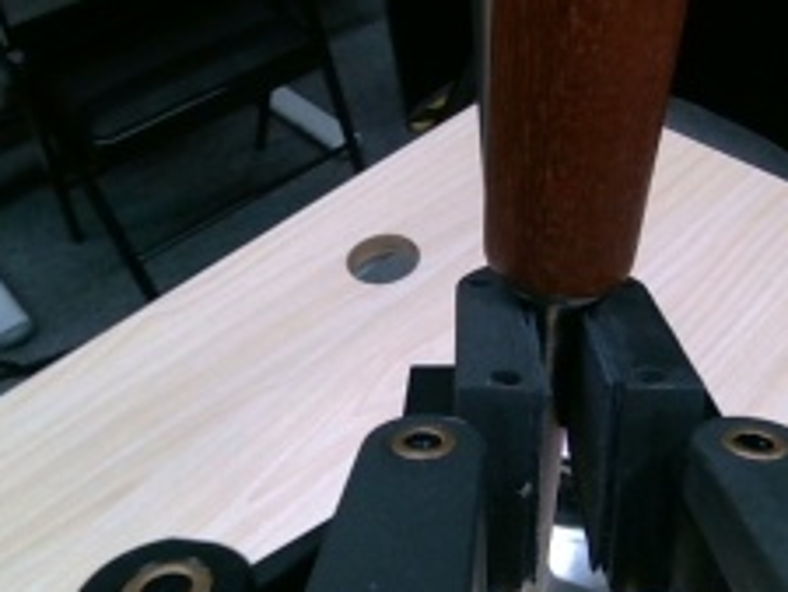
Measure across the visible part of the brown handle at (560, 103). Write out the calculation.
Actual size ≈ 2.1 cm
Opposite edges: (481, 102), (663, 105)
Apparent size = √((663 − 481)² + (105 − 102)²) = 182 px
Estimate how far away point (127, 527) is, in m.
0.390
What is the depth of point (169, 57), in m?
1.121
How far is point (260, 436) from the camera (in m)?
0.425
